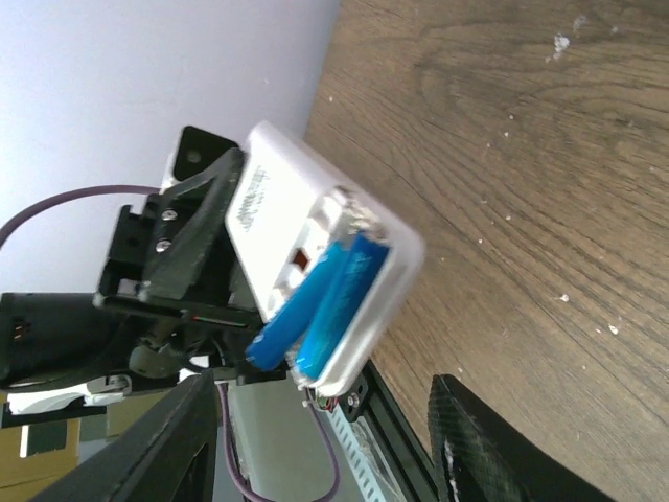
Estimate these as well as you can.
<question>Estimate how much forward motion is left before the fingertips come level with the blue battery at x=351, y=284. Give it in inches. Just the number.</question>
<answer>0.7</answer>
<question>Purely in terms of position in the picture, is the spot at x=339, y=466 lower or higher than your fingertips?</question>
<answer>lower</answer>
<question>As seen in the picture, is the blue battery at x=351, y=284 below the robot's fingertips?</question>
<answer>no</answer>
